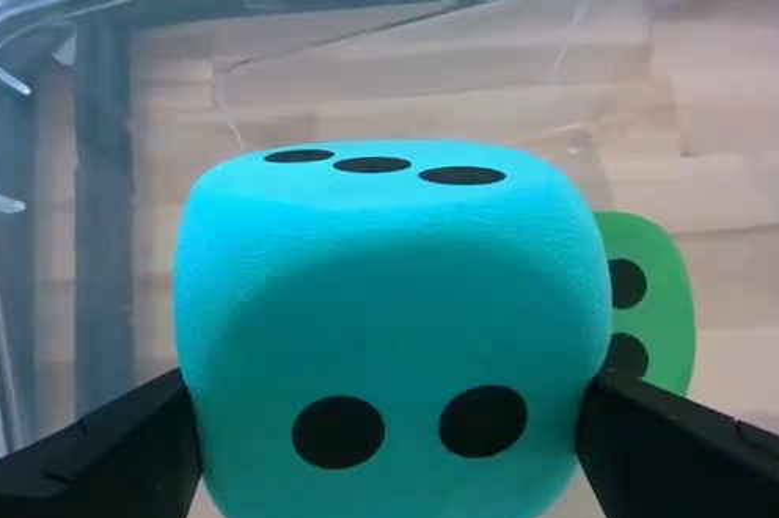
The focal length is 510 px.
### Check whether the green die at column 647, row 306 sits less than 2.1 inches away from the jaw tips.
no

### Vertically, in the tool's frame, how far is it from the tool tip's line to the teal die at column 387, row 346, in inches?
up by 0.7 inches

